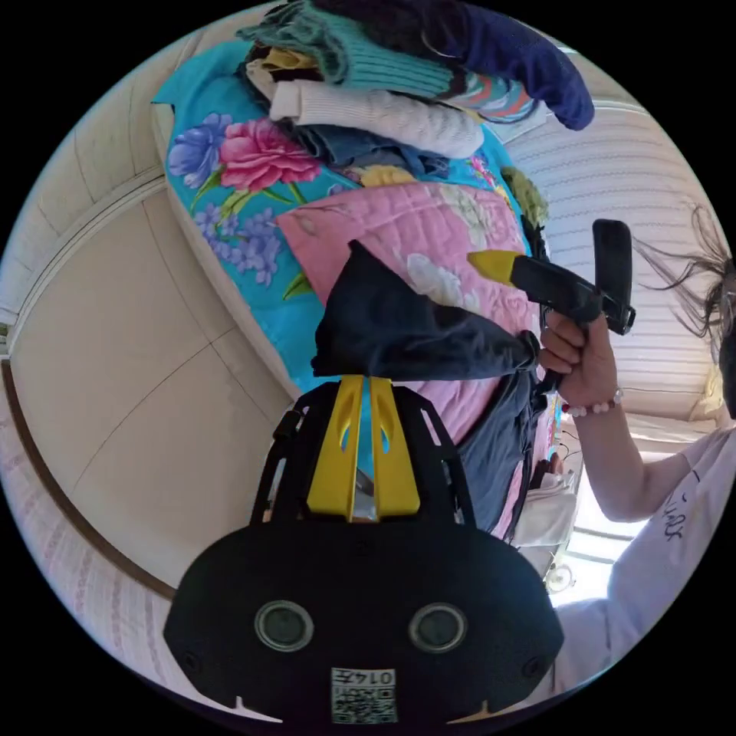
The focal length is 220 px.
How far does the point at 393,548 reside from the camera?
0.147 ft

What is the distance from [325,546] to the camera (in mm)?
45

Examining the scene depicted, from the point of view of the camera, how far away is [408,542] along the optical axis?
0.05 metres
